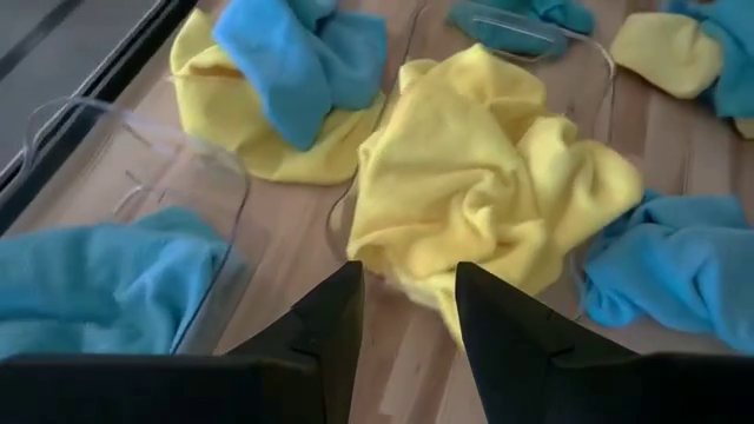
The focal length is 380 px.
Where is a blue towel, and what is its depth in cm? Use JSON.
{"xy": [304, 47], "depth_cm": 33.7}
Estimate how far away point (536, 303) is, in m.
0.08
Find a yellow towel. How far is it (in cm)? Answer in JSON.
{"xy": [488, 192], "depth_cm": 26.5}
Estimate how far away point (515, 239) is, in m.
0.24
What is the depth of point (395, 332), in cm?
31.9
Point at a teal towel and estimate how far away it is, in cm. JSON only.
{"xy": [668, 269], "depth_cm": 29.5}
